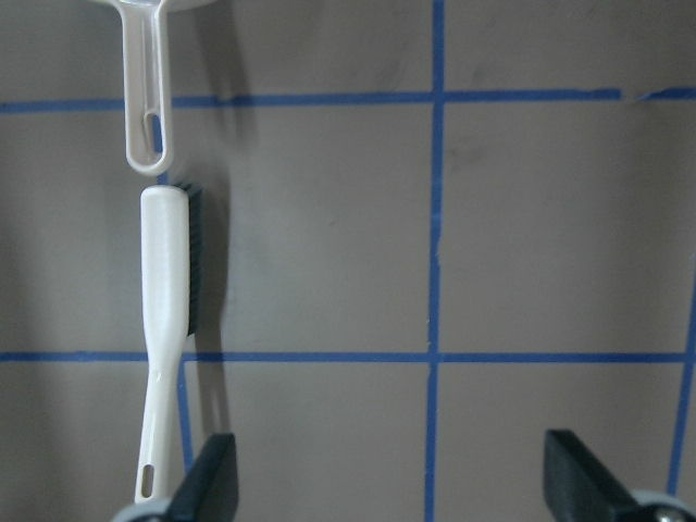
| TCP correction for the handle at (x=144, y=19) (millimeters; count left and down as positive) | (163, -215) |
